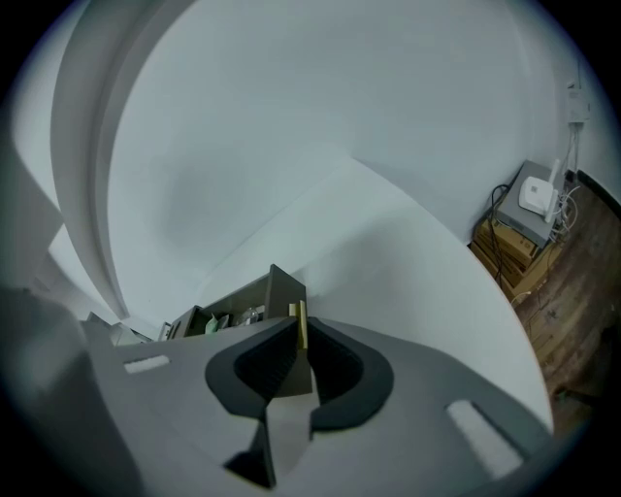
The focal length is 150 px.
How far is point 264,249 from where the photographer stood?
0.311 meters

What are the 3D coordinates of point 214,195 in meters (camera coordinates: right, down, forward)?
(-0.248, -0.135, 0.346)

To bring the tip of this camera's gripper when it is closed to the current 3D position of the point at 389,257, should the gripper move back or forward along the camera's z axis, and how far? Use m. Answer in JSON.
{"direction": "forward", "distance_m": 0.021}

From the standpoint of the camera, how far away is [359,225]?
176 millimetres

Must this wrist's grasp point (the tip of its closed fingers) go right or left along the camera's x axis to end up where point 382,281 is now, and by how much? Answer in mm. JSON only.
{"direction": "right", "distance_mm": 74}

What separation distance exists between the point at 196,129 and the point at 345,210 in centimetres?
37.3

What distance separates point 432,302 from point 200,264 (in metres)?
0.697

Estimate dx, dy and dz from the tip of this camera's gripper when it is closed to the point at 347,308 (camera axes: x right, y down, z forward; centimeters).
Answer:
(4.5, 0.5, 2.0)

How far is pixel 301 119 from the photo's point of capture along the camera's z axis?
24.6 centimetres

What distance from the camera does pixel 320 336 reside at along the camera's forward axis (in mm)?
84

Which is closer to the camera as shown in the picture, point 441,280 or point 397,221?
point 441,280

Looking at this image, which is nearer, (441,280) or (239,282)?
(441,280)

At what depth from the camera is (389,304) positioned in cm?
10.5

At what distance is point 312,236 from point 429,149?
38.2 cm

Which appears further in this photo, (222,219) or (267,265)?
(222,219)

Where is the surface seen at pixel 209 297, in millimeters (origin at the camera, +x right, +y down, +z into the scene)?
(-310, 164, 401)

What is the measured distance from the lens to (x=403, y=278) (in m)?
0.109

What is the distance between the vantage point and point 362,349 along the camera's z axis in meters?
0.063

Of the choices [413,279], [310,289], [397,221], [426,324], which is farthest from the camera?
[310,289]

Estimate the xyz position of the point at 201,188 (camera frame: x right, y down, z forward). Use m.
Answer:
(-0.283, -0.153, 0.329)

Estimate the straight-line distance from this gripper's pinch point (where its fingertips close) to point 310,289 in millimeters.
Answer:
64

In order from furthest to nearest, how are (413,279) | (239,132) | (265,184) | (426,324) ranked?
(265,184) → (239,132) → (413,279) → (426,324)

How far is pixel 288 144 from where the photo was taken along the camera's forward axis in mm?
279

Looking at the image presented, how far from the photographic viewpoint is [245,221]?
1.335 ft

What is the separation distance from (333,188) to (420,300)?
23.5cm

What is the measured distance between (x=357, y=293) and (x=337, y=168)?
291 millimetres

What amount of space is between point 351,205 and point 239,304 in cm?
21.8
